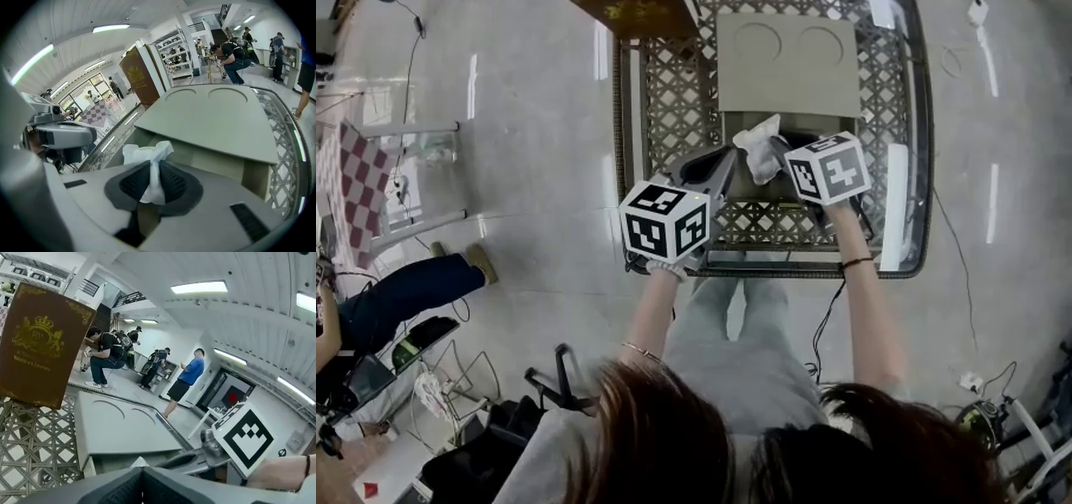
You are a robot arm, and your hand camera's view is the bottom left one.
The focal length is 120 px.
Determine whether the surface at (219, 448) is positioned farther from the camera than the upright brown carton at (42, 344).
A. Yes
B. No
B. No
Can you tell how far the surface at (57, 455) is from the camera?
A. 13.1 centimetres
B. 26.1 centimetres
A. 13.1 centimetres
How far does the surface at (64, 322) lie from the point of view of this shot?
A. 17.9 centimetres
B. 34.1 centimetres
A. 17.9 centimetres
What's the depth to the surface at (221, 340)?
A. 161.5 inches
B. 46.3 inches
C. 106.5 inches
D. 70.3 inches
A. 161.5 inches
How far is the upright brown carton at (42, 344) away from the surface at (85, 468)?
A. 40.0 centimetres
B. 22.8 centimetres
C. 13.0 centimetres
B. 22.8 centimetres
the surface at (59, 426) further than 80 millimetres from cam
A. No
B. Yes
B. Yes
